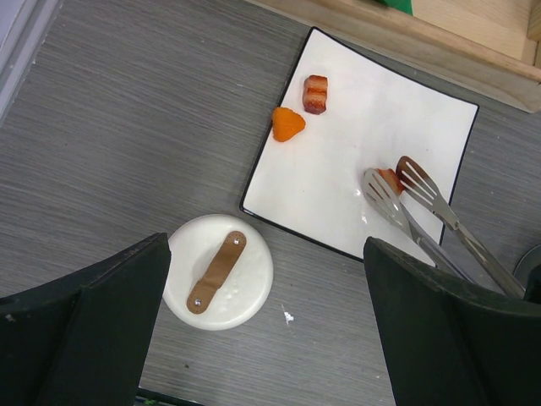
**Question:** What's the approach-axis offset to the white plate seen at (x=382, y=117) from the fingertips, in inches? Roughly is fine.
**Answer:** 9 in

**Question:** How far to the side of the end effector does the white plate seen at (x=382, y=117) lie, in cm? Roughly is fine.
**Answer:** 12 cm to the right

